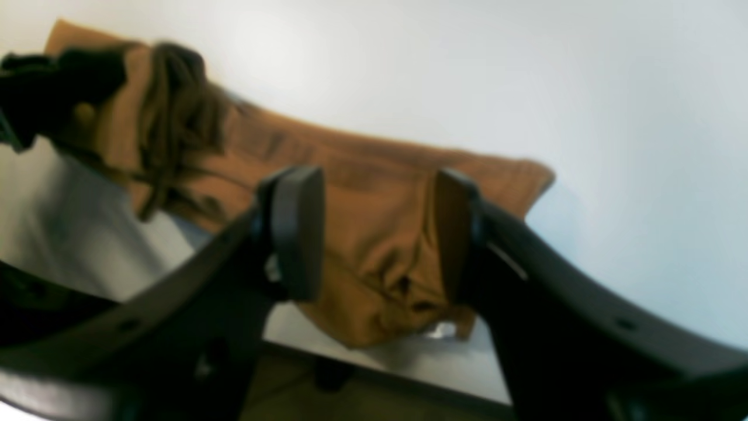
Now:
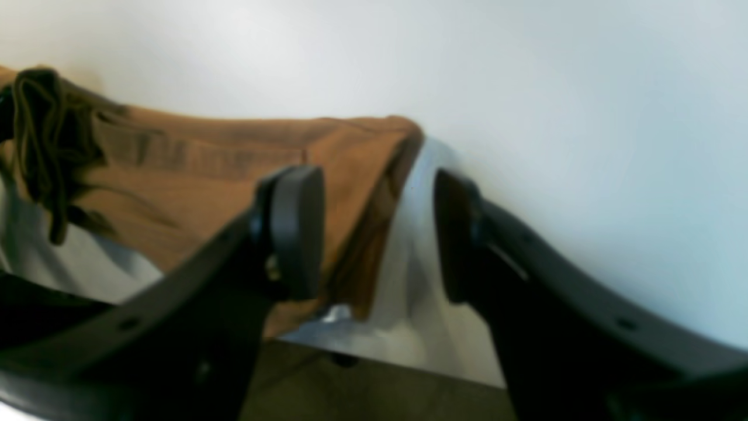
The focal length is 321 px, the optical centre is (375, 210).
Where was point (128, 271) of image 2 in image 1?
hidden
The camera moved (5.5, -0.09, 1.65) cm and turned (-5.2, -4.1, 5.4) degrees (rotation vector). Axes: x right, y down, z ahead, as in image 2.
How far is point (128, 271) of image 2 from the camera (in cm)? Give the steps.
In image 1: hidden, so can't triangulate
Depth: about 25.9 cm
